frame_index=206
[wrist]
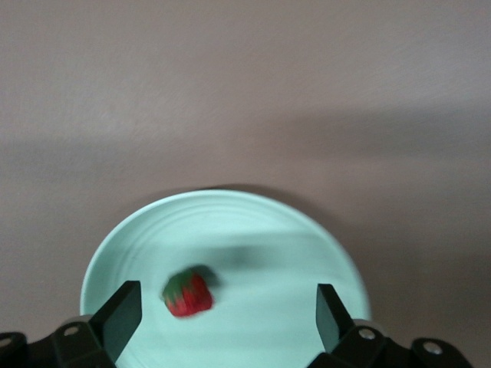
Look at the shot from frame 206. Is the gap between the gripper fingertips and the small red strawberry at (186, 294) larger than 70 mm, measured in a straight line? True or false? False.
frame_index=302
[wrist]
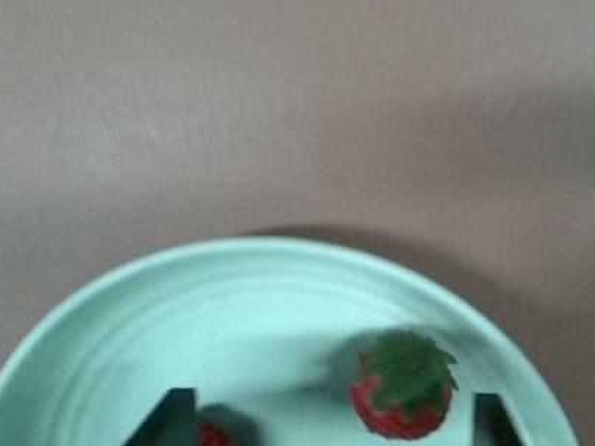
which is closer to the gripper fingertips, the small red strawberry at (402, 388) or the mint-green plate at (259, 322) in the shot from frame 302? The small red strawberry.
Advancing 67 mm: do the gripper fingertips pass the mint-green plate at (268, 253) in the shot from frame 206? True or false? True.
